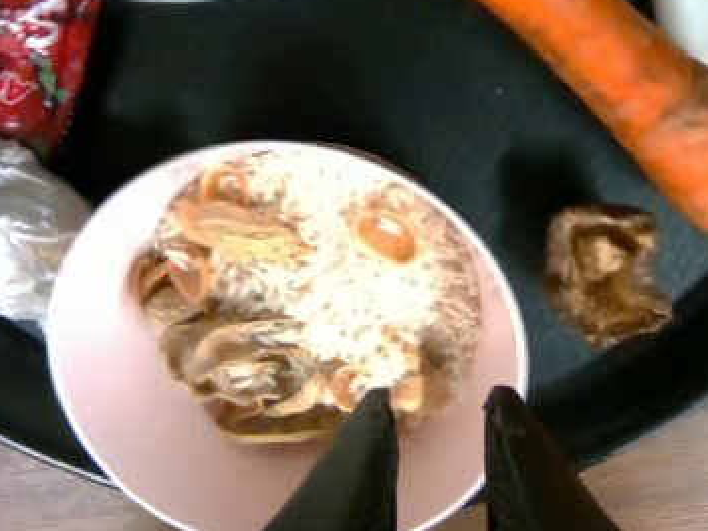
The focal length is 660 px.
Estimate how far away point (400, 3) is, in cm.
18.3
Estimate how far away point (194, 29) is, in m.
0.185
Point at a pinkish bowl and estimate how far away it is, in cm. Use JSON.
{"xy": [105, 412], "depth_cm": 17.7}
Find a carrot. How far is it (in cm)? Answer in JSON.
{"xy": [608, 35], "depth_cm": 15.5}
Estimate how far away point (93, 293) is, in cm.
17.2
